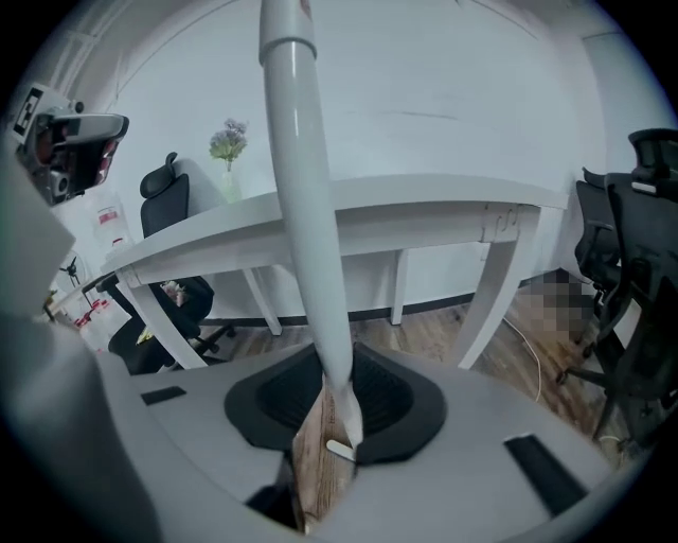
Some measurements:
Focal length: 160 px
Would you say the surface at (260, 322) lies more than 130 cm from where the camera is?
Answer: Nope
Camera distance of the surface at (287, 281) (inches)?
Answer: 33.9 in
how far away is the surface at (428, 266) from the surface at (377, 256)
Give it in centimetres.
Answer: 32.4 cm
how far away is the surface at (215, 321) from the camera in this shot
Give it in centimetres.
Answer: 102.4 cm
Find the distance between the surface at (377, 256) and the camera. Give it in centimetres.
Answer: 78.8 cm
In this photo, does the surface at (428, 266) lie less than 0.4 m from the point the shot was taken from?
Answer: Nope
